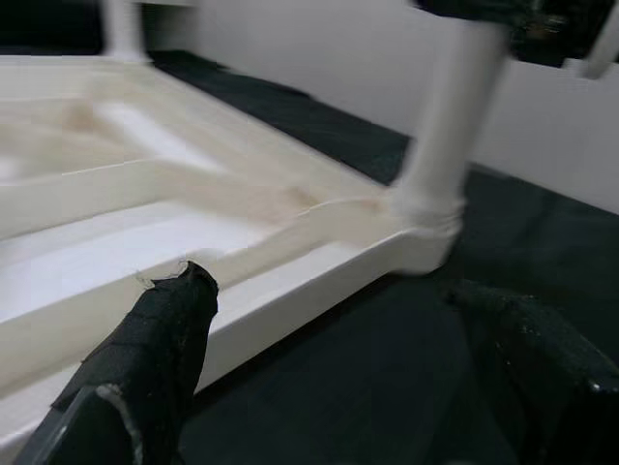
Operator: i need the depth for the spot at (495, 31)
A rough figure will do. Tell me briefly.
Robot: Approximately 0.21 meters.
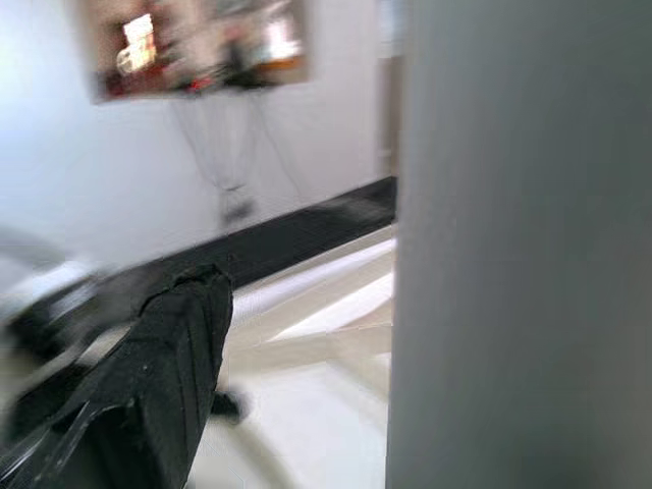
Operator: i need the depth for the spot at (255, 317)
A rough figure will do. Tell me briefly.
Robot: Approximately 0.42 meters.
